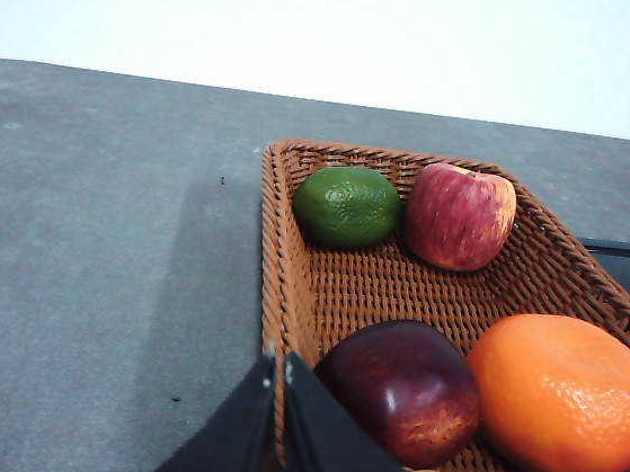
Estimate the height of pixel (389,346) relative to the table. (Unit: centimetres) 7.0 centimeters
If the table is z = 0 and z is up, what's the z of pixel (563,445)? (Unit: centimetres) 5.0 centimeters
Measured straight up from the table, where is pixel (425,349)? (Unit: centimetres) 6.9 centimeters
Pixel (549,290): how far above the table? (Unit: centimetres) 3.9 centimeters
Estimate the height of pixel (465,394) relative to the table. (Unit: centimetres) 6.2 centimeters
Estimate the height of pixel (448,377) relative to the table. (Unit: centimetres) 6.7 centimeters
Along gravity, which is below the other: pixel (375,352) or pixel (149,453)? pixel (149,453)
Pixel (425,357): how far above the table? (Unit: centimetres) 6.9 centimeters
